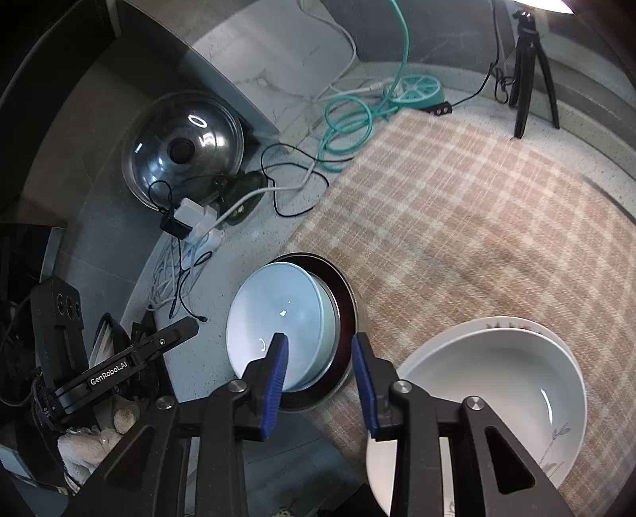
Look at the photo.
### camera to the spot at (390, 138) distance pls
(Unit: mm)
~307 mm

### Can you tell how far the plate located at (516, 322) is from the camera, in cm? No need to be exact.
~15 cm

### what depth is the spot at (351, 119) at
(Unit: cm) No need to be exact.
~42 cm

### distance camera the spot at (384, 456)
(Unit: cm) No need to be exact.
~15 cm

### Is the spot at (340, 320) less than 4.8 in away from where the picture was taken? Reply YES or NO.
NO

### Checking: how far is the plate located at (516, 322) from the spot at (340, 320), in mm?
~148 mm

